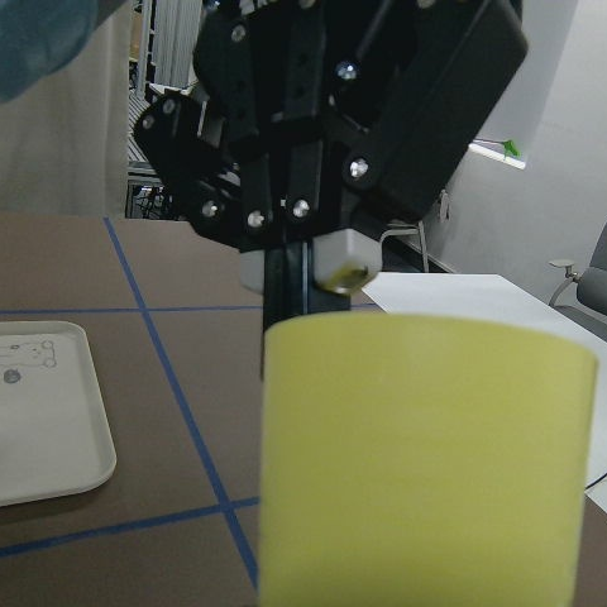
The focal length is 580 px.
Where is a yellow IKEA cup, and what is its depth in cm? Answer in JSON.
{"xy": [428, 436], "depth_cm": 10.8}
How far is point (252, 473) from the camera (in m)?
0.59
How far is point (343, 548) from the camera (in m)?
0.11
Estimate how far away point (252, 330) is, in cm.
86.1
